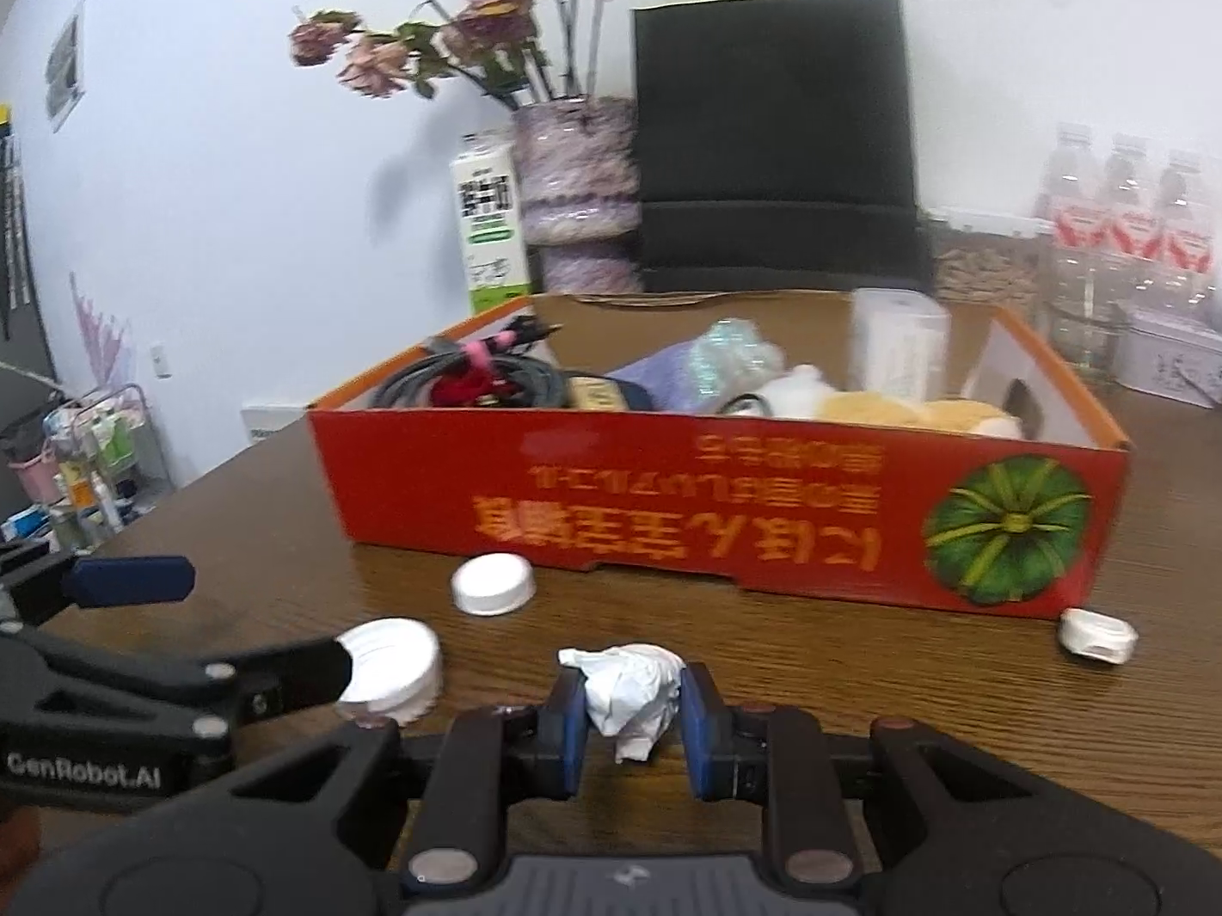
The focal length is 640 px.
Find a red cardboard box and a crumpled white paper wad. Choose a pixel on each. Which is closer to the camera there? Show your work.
Red cardboard box: pixel (720, 501), depth: about 21.6 cm
Crumpled white paper wad: pixel (629, 694), depth: about 13.1 cm
Comparison: 13.1 < 21.6
Closer: crumpled white paper wad
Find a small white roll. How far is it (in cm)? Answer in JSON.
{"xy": [1098, 636], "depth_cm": 17.0}
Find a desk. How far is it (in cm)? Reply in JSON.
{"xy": [1150, 767], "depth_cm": 13.7}
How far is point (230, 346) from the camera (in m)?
1.093
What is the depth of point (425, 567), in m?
0.272
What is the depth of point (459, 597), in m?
0.241
